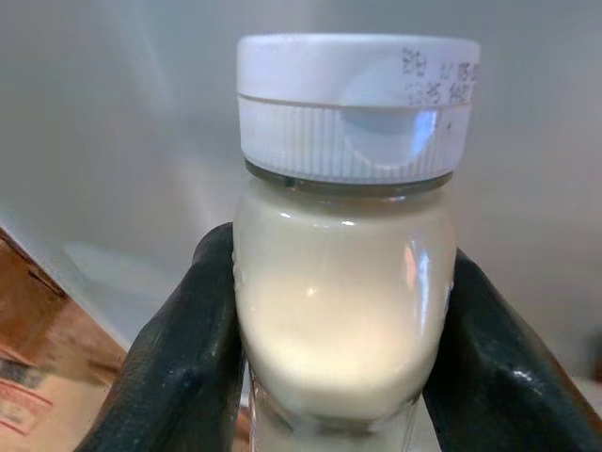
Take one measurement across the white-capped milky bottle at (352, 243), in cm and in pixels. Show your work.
Actual size ≈ 3.8 cm
Edges: (234, 241), (455, 246)
Apparent size = √((455 − 234)² + (246 − 241)²) = 221 px
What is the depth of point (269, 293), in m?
0.061
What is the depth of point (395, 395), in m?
0.060
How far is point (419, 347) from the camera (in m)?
0.060
